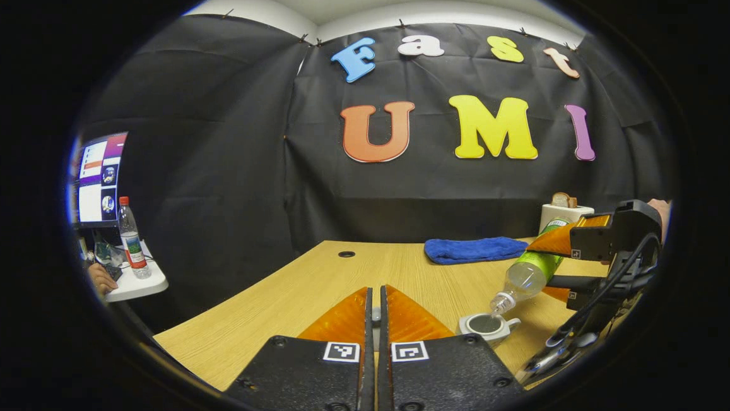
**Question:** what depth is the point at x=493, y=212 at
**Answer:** 0.638 m.

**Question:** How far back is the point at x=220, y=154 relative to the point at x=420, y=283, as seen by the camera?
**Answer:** 0.211 m.

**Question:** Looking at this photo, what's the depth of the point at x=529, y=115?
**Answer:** 0.536 m.

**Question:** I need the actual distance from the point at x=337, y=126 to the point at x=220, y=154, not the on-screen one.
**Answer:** 0.531 m.

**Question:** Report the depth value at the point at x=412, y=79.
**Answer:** 0.735 m.

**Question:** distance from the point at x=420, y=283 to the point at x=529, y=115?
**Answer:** 0.828 m.

